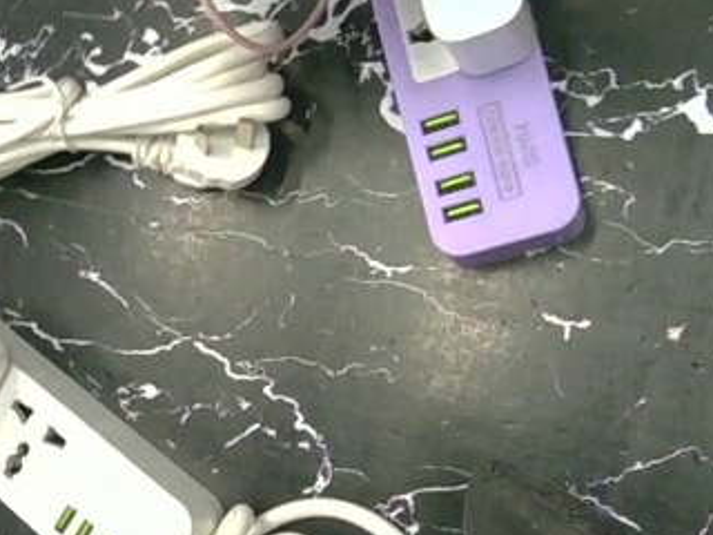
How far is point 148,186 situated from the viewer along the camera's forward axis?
399mm

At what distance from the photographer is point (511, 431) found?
0.35 metres

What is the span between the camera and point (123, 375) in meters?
0.39

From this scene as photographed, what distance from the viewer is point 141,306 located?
0.39 meters

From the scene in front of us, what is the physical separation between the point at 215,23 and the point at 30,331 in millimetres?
152

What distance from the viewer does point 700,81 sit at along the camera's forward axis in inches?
13.82

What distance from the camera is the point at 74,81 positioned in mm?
385

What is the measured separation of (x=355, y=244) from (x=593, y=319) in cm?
8.9

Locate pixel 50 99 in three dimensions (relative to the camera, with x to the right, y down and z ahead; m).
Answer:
(-0.124, -0.068, 0.382)

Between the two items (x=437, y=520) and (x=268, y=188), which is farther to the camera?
(x=268, y=188)

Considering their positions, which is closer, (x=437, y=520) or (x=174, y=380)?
(x=437, y=520)

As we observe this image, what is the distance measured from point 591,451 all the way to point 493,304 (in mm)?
61

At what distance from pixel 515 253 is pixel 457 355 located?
42 mm

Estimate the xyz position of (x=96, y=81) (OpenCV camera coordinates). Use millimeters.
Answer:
(-112, -80, 411)

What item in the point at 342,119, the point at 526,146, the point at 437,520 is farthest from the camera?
the point at 342,119

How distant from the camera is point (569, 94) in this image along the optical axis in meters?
0.36

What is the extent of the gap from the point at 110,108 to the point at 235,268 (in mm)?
79

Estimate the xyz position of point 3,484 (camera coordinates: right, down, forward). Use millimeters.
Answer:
(-142, 87, 368)

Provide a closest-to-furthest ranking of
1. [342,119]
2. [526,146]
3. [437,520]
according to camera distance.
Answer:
[526,146], [437,520], [342,119]

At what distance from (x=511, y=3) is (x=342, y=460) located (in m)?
0.17

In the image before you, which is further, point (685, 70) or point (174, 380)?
point (174, 380)

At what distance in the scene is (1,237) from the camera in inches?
16.32

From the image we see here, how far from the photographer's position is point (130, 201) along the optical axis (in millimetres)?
400
